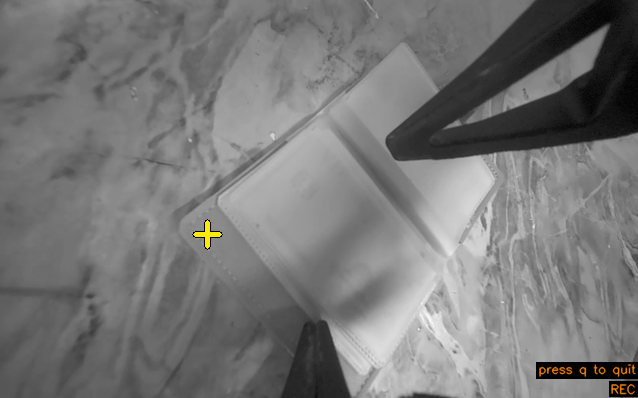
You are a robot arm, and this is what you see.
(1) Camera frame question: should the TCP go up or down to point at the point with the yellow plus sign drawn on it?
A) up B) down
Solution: A
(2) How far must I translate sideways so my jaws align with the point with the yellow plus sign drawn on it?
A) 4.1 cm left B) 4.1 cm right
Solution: A
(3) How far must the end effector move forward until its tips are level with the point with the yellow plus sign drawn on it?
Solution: 1.5 cm.
